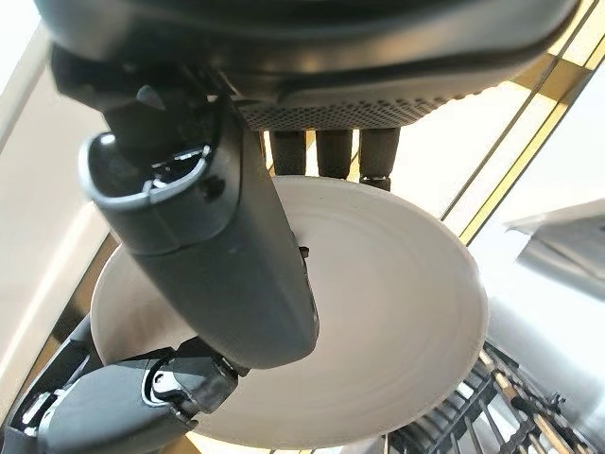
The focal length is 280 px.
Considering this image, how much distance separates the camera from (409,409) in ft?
0.532

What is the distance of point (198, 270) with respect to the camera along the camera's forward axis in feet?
0.205

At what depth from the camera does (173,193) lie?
51 mm

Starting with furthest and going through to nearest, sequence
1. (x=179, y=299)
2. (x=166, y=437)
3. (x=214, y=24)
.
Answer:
(x=166, y=437) → (x=179, y=299) → (x=214, y=24)

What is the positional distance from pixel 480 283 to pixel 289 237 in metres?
0.081

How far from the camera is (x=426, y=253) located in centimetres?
11.1

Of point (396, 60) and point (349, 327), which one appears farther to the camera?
point (349, 327)

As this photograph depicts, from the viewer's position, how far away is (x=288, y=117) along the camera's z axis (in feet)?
0.218

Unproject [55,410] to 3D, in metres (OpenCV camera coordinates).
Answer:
(-0.111, 0.079, 0.128)

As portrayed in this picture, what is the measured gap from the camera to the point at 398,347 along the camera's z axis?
0.151 m

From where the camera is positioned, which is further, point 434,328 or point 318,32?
point 434,328

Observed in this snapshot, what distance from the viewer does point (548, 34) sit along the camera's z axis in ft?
0.143

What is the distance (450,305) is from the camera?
12.4 centimetres

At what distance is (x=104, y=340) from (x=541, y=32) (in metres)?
0.173

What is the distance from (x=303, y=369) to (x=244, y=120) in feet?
0.489

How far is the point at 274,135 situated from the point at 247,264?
0.210ft

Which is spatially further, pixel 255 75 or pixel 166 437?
pixel 166 437

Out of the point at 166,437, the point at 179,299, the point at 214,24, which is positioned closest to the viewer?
the point at 214,24

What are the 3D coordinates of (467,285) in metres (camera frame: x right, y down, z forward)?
(0.066, 0.019, 0.114)

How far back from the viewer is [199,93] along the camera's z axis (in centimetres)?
4.9

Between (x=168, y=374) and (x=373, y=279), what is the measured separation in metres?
0.098

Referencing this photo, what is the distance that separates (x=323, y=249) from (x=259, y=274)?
6.2 cm

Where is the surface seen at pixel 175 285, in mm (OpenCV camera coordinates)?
(-28, 11, 64)
